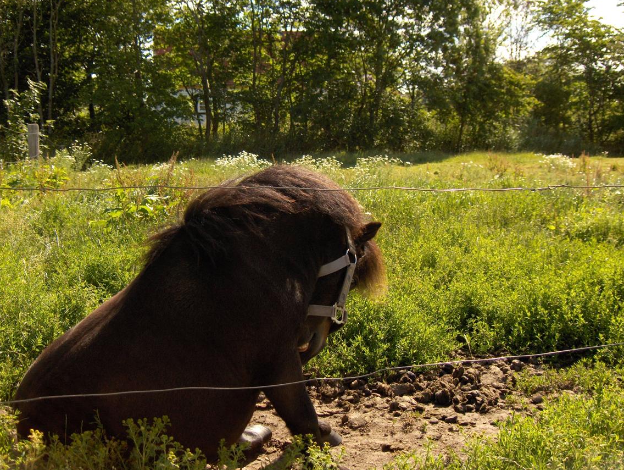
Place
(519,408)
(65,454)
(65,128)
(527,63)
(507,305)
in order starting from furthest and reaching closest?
(527,63) > (65,128) > (507,305) > (519,408) > (65,454)

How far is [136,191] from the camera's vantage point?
23.3ft

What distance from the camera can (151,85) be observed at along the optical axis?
22.1m

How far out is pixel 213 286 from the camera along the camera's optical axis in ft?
8.92

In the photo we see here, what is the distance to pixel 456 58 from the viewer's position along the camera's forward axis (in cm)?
2327

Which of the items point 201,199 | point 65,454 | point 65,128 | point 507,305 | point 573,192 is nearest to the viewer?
point 65,454

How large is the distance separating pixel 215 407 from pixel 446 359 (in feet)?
8.71

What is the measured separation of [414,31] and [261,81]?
6922 millimetres

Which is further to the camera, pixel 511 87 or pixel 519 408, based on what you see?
pixel 511 87

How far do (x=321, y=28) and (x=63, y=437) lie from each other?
71.9 feet

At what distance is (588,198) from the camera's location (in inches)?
332

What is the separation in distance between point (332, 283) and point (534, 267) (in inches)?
139

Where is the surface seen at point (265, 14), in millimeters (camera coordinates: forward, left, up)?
(22373, 1968, 9243)

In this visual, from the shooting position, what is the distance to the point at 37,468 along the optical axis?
2425 millimetres

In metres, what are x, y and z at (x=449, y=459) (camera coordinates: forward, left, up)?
(3.22, -0.82, -1.35)

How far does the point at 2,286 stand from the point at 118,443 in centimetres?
284

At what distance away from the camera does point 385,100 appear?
78.0 ft

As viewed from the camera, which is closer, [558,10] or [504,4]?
[558,10]

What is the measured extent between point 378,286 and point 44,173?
21.9ft

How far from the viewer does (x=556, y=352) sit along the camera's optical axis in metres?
3.60

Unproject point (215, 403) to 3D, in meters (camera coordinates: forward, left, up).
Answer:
(2.69, 0.49, -0.85)

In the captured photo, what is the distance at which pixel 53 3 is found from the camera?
69.0ft

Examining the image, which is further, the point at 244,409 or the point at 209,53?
the point at 209,53
